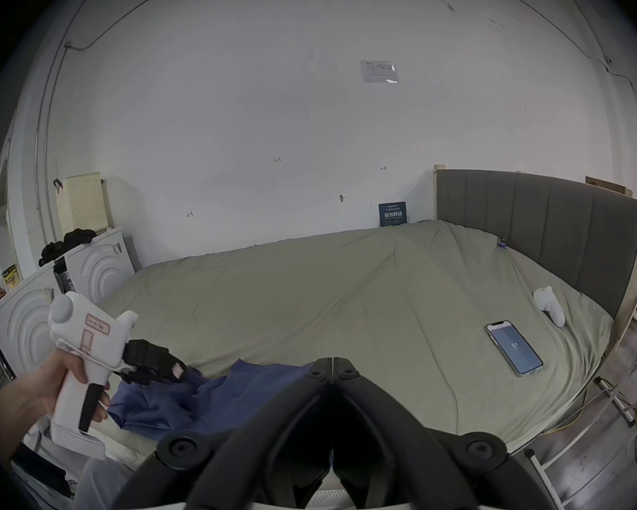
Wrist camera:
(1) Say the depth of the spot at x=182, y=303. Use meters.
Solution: The depth is 0.647 meters.
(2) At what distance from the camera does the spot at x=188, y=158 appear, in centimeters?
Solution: 114.4 centimeters or so.
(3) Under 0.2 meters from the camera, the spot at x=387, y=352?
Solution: Nope
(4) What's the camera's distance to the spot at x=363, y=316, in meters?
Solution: Maybe 0.466 meters.
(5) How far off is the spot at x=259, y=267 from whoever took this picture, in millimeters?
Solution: 857 millimeters, roughly.
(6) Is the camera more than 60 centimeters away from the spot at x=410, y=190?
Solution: Yep
